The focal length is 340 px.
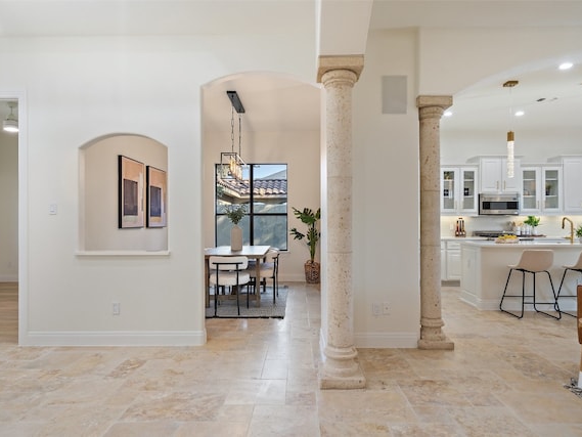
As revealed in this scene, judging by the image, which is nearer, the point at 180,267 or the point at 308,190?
the point at 180,267

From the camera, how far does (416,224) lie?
3.47m

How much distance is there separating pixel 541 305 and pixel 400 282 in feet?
9.38

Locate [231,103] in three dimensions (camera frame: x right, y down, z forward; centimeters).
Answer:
(-92, -178, 536)

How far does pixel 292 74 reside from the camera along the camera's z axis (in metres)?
3.47

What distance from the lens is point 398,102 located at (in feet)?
11.4

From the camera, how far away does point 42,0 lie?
9.76 feet

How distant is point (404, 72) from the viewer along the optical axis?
11.4 ft

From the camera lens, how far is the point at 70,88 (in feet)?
11.7

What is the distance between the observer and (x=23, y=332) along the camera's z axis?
354 cm

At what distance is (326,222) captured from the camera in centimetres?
285

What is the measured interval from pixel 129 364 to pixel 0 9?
3.36 metres

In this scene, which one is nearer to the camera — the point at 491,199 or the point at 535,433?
the point at 535,433

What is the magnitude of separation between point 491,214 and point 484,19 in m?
4.68

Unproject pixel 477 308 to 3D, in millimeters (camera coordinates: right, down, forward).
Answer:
(2657, 1284, 4902)

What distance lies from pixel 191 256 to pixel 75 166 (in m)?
1.53

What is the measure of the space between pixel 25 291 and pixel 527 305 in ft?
20.5

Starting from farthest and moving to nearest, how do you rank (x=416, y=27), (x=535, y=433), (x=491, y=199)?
(x=491, y=199) → (x=416, y=27) → (x=535, y=433)

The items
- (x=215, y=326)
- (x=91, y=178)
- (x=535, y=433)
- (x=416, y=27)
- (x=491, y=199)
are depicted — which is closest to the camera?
(x=535, y=433)

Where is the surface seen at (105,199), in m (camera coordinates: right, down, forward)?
(-2.82, -0.30, 5.28)

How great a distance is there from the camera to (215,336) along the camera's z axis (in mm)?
3754

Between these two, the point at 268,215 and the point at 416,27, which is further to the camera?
the point at 268,215

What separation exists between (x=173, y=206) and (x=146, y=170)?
3.55 metres
